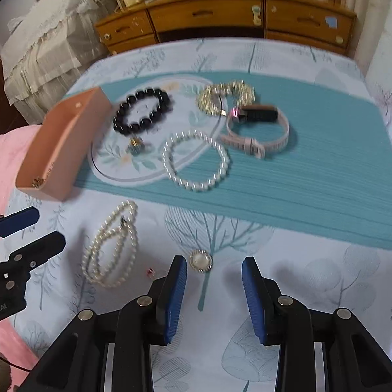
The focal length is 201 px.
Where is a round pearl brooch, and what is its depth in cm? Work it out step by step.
Position in the image: (201, 261)
Edge pixels: (198, 272), (202, 250)
Span in the image = sqrt((202 - 198)^2 + (272 - 250)^2) = 22 px
Real span ≈ 2.1 cm
Distance from the camera = focal length * real span / span in the image = 201 * 2.1 / 22 = 19.2 cm
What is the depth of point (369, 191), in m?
0.178
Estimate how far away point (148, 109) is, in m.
0.266
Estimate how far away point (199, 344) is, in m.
0.158
